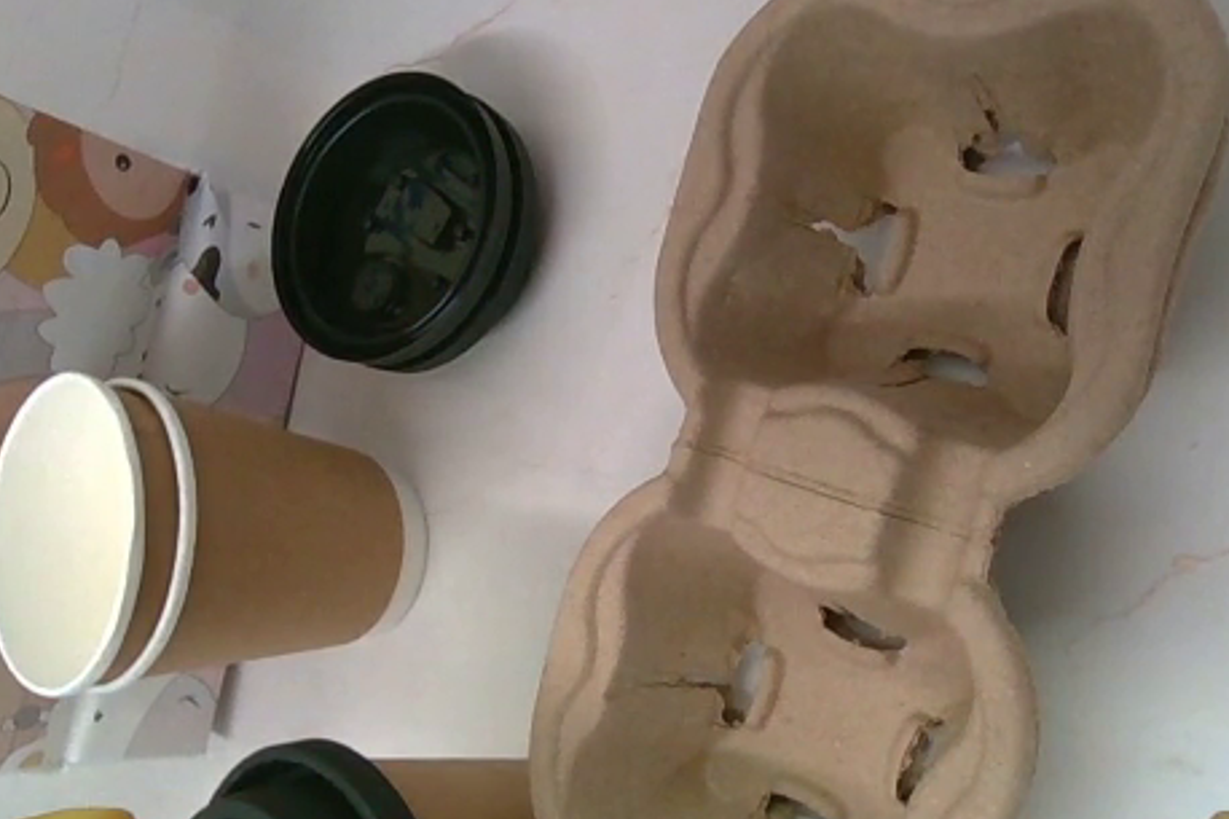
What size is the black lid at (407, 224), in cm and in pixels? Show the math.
Physical span ≈ 8.7 cm
Endpoints: (373, 363), (444, 79)
Span in the image = √((444 - 373)² + (363 - 79)²) = 293 px
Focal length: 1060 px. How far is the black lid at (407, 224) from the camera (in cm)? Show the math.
Distance = focal length × physical span / span in the image = 1060 × 8.7 / 293 = 31.5 cm
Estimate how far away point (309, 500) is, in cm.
30.9
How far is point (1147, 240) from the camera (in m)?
0.17
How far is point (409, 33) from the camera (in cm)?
37.8
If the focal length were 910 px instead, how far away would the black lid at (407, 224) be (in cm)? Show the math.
Distance = focal length × physical span / span in the image = 910 × 8.7 / 293 = 27.0 cm
